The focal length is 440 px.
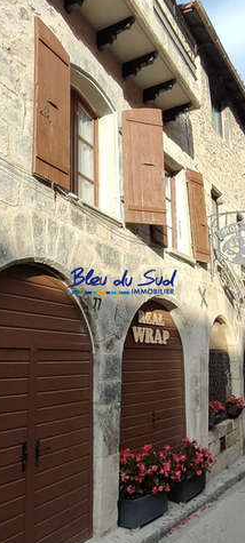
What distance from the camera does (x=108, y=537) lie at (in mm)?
4774

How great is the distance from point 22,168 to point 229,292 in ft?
21.8

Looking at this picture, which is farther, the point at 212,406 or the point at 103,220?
the point at 212,406

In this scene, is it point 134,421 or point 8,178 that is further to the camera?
point 134,421

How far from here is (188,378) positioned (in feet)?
24.7

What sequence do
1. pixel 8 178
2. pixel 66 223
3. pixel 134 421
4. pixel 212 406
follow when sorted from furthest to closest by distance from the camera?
1. pixel 212 406
2. pixel 134 421
3. pixel 66 223
4. pixel 8 178

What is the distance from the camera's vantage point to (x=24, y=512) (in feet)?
12.6

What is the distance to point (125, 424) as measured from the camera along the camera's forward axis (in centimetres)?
569

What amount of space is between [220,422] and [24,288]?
6147 mm

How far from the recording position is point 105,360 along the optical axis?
5.13 metres

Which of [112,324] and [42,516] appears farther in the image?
[112,324]

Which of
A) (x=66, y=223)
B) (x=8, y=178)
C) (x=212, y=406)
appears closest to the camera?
(x=8, y=178)

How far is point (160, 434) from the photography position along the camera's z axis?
6556 millimetres

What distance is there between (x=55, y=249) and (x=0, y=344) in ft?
3.71

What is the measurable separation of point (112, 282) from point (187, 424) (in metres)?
3.34

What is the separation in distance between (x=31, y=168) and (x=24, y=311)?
4.51ft

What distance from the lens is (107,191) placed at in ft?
19.7

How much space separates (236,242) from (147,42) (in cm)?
443

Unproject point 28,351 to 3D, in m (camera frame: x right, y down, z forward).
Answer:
(-0.88, 0.75, 4.11)

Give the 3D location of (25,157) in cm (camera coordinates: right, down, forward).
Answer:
(-92, -109, 426)

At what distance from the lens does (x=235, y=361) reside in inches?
384

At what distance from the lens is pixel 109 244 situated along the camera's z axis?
18.1 ft

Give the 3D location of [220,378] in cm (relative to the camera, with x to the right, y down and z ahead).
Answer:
(203, 224, 915)
